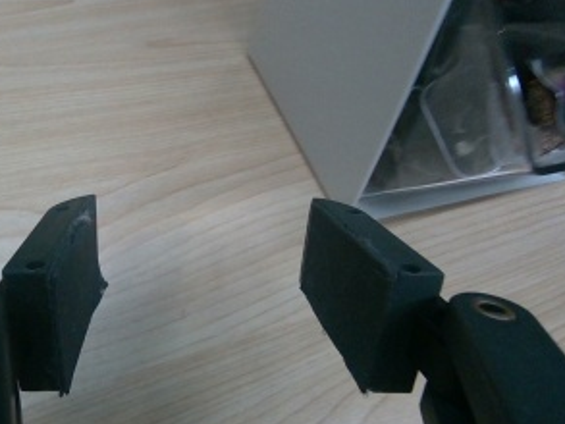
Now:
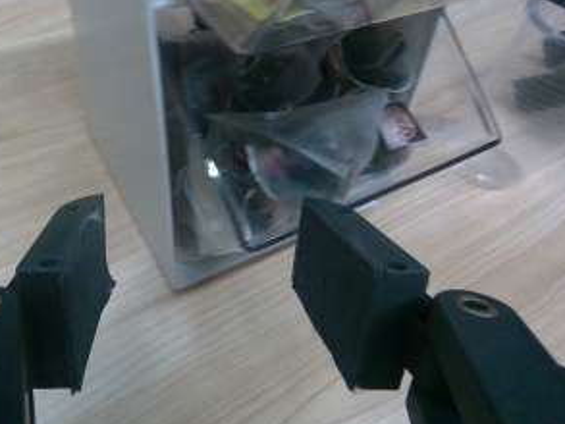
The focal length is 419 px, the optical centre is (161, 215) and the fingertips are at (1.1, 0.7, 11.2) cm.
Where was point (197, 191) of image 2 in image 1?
[441, 110]
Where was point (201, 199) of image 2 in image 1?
[445, 118]
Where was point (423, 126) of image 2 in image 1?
out of view
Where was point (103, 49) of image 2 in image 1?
out of view
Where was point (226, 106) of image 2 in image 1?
[494, 20]
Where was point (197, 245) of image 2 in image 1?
[396, 179]
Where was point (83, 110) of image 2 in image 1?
[240, 32]
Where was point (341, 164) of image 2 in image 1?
out of view
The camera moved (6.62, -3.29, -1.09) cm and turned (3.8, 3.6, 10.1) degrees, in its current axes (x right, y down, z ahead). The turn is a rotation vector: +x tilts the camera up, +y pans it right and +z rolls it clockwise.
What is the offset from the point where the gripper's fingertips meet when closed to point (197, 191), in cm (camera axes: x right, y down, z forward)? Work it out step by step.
Same point in image 1: (441, 110)
Lens distortion: small
Corrected for the turn = (441, 110) rotated by (-3.8, -3.6, -10.1) degrees = (381, 100)
Disparity in x = 381 − 197 = 184 px
Pixels from centre = 381 − 161 = 220 px
Depth = (focal length × move right − pixels from centre × move ahead) ÷ disparity = (419 × 6.62 − 220 × (-1.09)) ÷ 184 = (2773.78 − (-239.8)) ÷ 184 = 3013.58 ÷ 184 = 16.4 cm
Right of the camera = (x − centre x) × depth ÷ focal length = (197 − 161) × 16.4 ÷ 419 = 1.4 cm
Down from the camera = (y − centre y) × depth ÷ focal length = (191 − 215) × 16.4 ÷ 419 = -0.9 cm
Offset = (right, down, depth) − fingertips = (1.4, -0.9, 16.4) − (1.1, 0.7, 11.2) = (0.3, -1.6, 5.2) cm
Between the fingers? no
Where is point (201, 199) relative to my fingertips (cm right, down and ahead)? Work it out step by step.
Same point in image 1: (445, 118)
Lens distortion: small
Corrected for the turn = (445, 118) rotated by (-3.8, -3.6, -10.1) degrees = (386, 107)
Disparity in x = 386 − 201 = 185 px
Pixels from centre = 386 − 161 = 225 px
Depth = (focal length × move right − pixels from centre × move ahead) ÷ disparity = (419 × 6.62 − 225 × (-1.09)) ÷ 185 = (2773.78 − (-245.25)) ÷ 185 = 3019.03 ÷ 185 = 16.3 cm
Right of the camera = (x − centre x) × depth ÷ focal length = (201 − 161) × 16.3 ÷ 419 = 1.6 cm
Down from the camera = (y − centre y) × depth ÷ focal length = (199 − 215) × 16.3 ÷ 419 = -0.6 cm
Offset = (right, down, depth) − fingertips = (1.6, -0.6, 16.3) − (1.1, 0.7, 11.2) = (0.5, -1.3, 5.1) cm
Between the fingers? no
